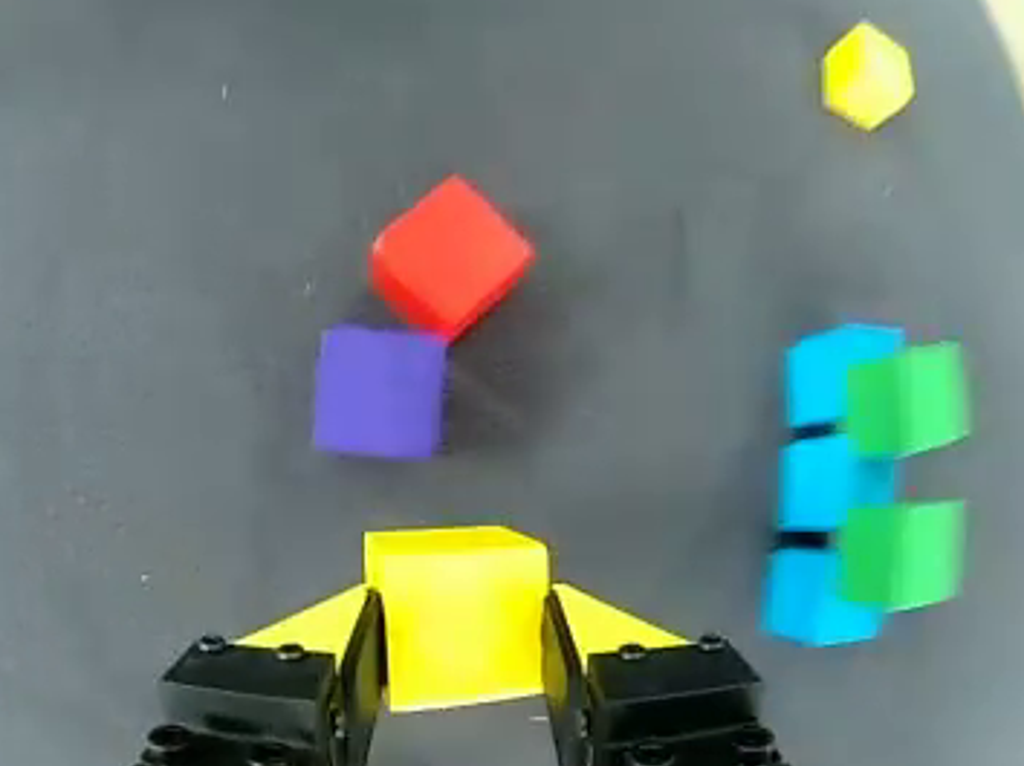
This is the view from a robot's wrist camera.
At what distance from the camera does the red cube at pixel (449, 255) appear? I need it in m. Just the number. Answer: 0.152
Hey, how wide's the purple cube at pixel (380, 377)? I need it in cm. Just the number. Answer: 3.0
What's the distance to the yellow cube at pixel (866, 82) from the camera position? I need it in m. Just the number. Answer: 0.212
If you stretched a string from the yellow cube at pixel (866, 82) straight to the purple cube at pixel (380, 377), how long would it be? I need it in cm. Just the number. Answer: 24.6
